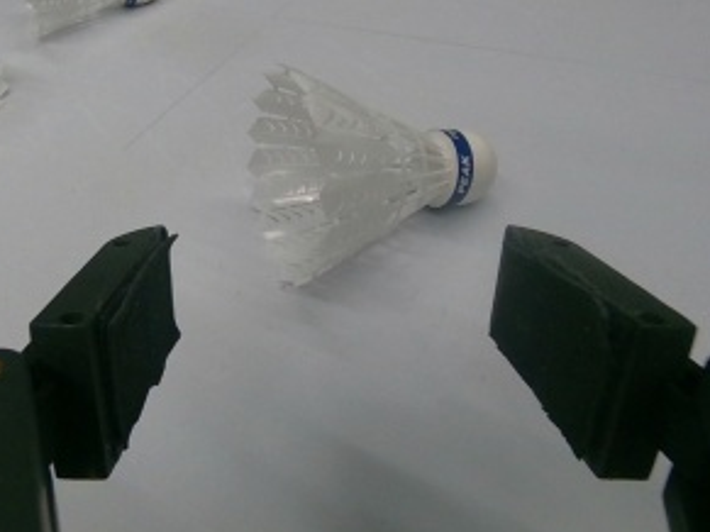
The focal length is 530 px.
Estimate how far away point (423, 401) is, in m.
0.138
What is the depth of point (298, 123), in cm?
18.0
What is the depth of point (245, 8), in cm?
31.5
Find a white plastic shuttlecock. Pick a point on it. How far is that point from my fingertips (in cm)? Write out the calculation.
Where the fingertips would meet: pixel (333, 289), depth ≈ 11.2 cm
White plastic shuttlecock: pixel (347, 169), depth ≈ 14.0 cm
Forward = object depth - fingertip depth = 14.0 - 11.2 = 2.8 cm
Right of the fingertips ≈ 0.6 cm
Down from the fingertips ≈ -3.0 cm
Straight-line distance = √(forward² + right² + down²) = √(2.8² + 0.6² + (-3.0)²) = 4.1 cm
